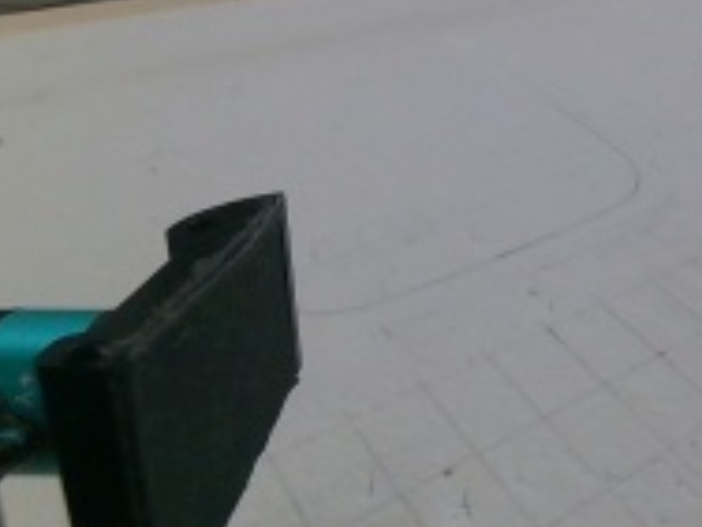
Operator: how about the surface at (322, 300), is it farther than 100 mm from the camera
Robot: Yes
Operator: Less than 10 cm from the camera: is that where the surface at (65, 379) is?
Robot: Yes
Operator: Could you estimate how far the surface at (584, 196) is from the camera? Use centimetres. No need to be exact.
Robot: About 27 cm.
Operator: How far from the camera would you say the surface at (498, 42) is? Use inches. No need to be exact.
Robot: I'd estimate 14 in.
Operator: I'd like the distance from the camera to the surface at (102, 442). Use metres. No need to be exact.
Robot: Depth: 0.07 m.
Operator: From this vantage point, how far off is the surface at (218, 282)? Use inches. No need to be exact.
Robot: Close to 3 in.
